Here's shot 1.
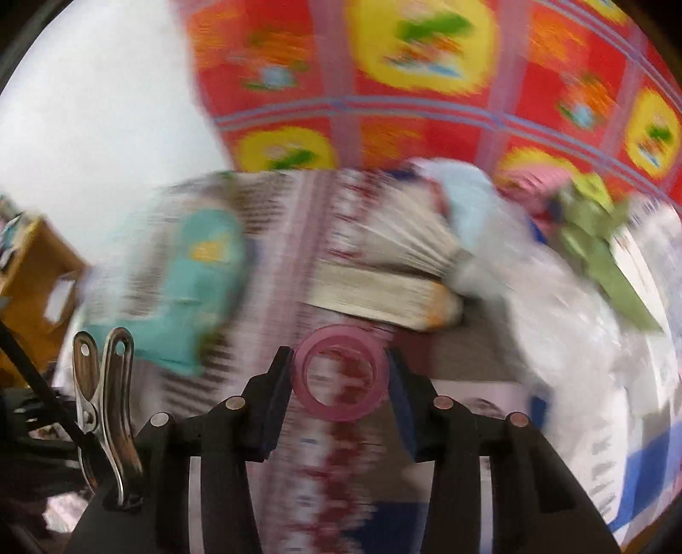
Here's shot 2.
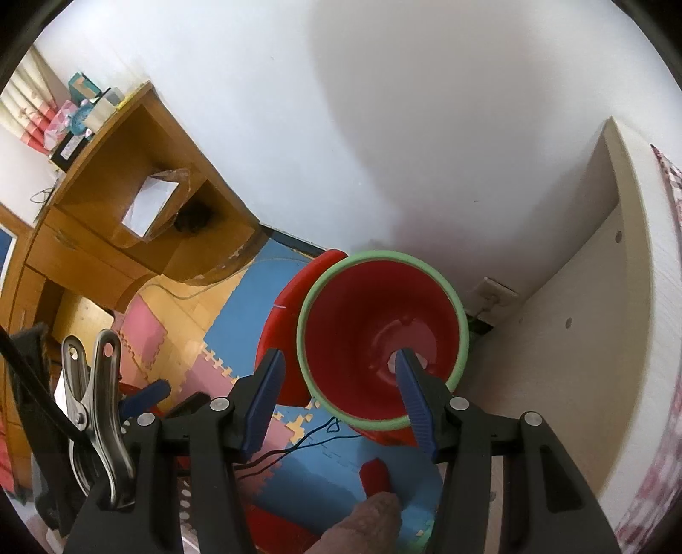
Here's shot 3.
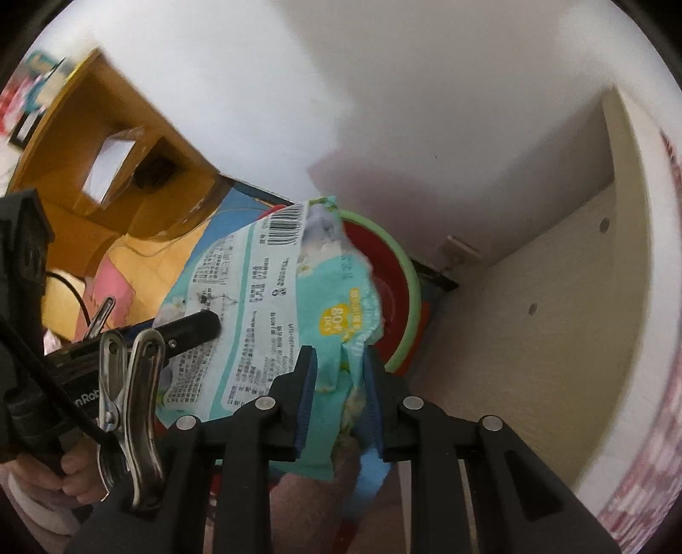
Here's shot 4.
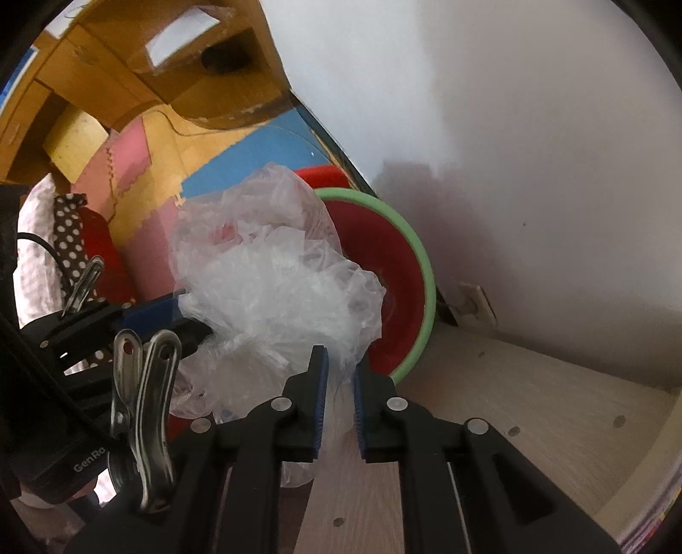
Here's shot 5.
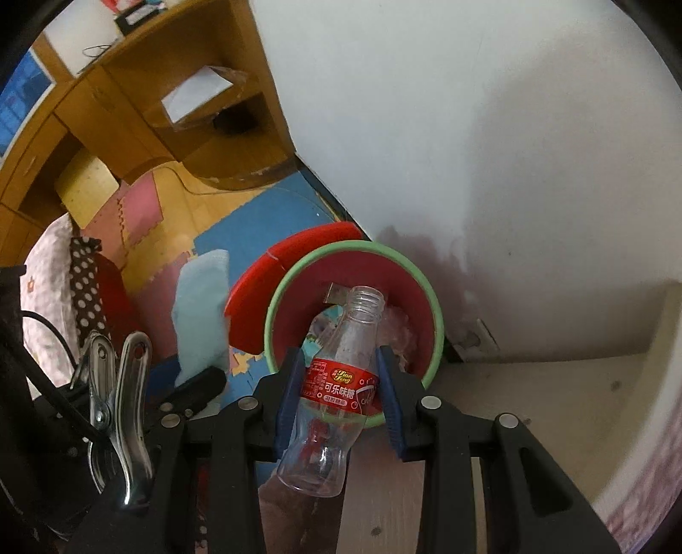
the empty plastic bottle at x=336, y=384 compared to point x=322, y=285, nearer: the empty plastic bottle at x=336, y=384
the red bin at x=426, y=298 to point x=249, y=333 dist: 11.0 inches
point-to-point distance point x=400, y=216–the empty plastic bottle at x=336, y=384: 17.9 inches
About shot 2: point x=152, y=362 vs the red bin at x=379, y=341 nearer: the red bin at x=379, y=341
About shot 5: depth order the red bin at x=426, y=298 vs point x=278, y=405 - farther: the red bin at x=426, y=298
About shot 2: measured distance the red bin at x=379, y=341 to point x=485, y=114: 19.1 inches
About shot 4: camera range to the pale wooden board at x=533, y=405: 7.6 inches
